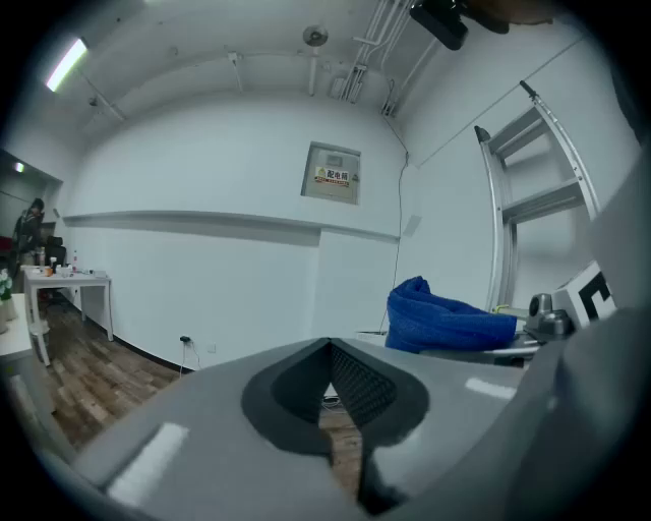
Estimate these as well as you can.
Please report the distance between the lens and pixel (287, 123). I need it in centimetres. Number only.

116

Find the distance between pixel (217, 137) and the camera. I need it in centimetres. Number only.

102

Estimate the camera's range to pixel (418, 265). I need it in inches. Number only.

45

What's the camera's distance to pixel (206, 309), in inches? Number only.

41

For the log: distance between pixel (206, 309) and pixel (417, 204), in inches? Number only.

77

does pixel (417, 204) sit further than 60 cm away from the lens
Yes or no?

yes

